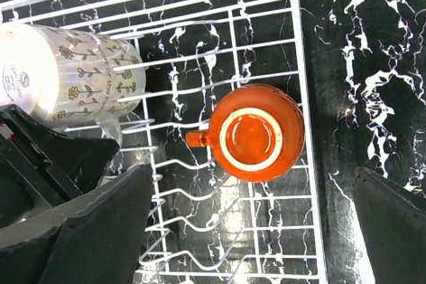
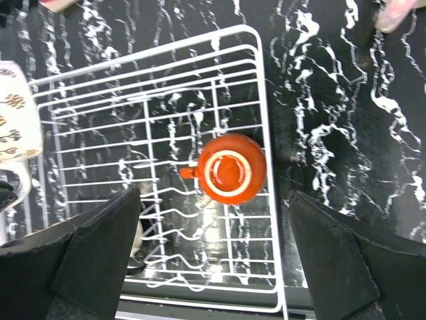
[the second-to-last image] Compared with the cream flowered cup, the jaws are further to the right in the image.
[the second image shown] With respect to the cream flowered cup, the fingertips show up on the right side of the frame.
